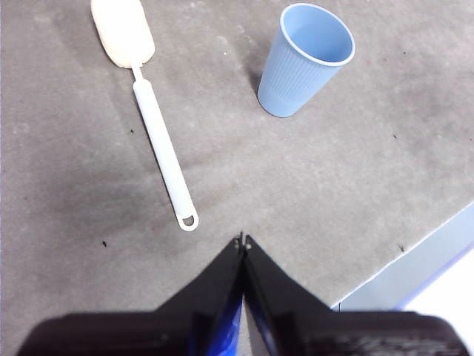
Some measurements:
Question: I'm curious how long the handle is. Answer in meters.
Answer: It's 0.168 m long.

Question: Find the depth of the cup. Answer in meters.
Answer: The camera is 0.376 m from the cup.

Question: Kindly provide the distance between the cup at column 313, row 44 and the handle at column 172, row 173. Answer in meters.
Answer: approx 0.213 m

